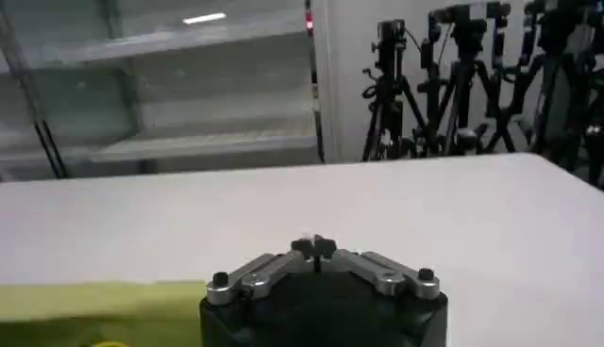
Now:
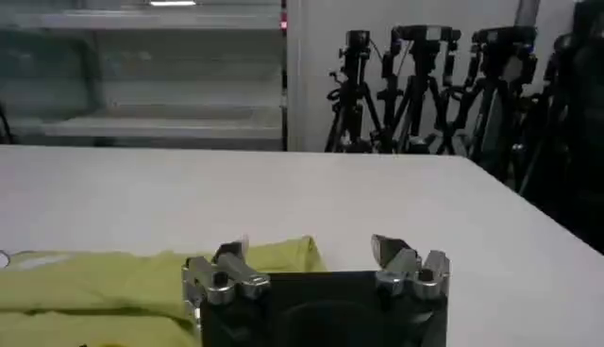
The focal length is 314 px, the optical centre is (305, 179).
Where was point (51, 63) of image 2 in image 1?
[93, 93]
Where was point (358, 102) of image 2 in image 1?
[396, 98]
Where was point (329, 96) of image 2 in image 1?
[365, 94]
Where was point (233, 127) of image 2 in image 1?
[266, 138]
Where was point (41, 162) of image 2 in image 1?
[77, 196]
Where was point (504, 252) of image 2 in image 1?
out of view
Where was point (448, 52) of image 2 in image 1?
[497, 30]
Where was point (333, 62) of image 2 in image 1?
[366, 58]
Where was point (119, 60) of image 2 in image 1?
[154, 82]
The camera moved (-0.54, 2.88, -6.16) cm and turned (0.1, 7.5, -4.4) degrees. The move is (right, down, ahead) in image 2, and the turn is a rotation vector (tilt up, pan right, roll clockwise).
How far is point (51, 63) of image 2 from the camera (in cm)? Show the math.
Match in image 1: (93, 93)
Lens distortion: small
Without the rotation = (93, 93) rotated by (-0.1, -7.5, 4.4) degrees = (36, 65)
Disparity in x = 36 − 51 = -15 px
Pixels from centre = 36 − 305 = -269 px
Depth = (focal length × move right − pixels from centre × move ahead) ÷ disparity = (314 × (-0.54) − (-269) × (-6.16)) ÷ (-15) = (-169.56 − 1657.04) ÷ (-15) = -1826.6 ÷ (-15) = 121.8 cm
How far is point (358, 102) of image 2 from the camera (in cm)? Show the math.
Match in image 1: (396, 98)
Lens distortion: small
Without the rotation = (396, 98) rotated by (-0.1, -7.5, 4.4) degrees = (359, 106)
Disparity in y = 106 − 102 = 4 px, too small to triangulate
Depth ≈ 109.5 cm
